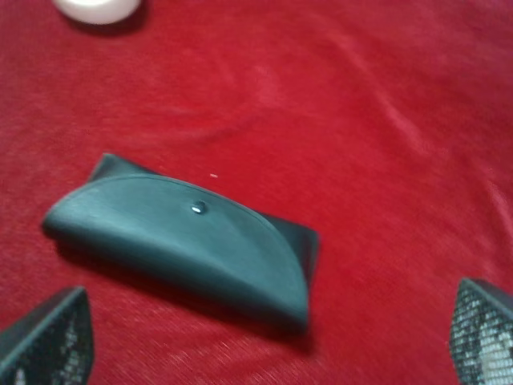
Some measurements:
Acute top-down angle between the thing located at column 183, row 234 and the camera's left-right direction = 20 deg
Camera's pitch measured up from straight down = 21 deg
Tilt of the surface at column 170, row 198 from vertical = 78 deg
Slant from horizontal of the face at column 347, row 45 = 0 deg
